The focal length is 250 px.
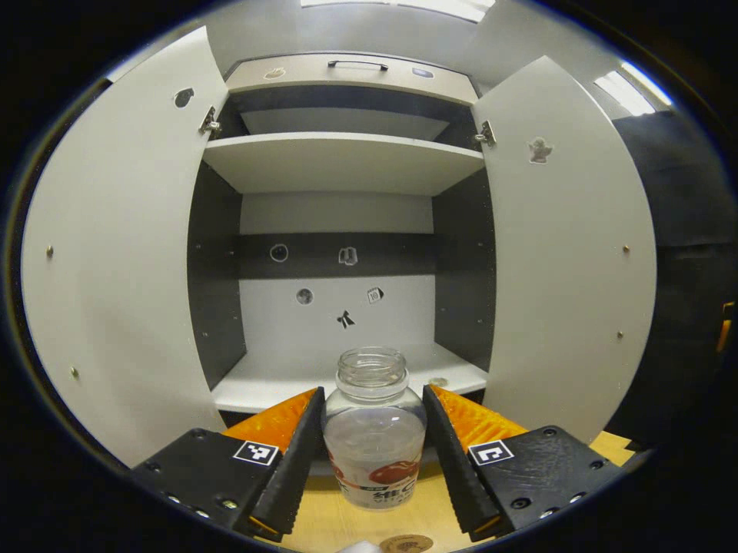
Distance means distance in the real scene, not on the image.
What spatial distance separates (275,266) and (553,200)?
52.3cm

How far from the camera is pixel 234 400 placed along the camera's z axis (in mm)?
286

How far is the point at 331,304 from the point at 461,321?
28.0 cm

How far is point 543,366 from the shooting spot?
9.41 inches

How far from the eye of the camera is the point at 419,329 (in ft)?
1.890

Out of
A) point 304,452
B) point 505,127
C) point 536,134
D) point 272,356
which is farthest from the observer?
point 272,356

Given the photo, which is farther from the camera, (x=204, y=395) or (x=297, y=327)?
(x=297, y=327)

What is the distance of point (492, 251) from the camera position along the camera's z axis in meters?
0.366

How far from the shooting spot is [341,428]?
9.9cm

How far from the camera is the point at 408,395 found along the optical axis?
11.5 centimetres

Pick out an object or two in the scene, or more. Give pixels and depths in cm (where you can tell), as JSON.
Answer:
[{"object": "handle", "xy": [357, 65]}, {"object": "round brown coaster", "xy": [407, 544]}, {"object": "cabinet", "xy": [337, 161], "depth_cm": 38.4}]

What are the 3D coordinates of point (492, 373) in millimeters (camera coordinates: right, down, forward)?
(205, 184, 343)

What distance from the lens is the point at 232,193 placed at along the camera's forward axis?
1.432 ft

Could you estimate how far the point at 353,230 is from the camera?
544 millimetres

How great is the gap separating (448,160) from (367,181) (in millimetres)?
183

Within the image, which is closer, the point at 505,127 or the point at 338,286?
the point at 505,127

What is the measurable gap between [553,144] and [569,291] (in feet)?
0.710

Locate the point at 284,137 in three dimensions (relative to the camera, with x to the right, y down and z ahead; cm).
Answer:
(-12.3, -23.1, 28.9)
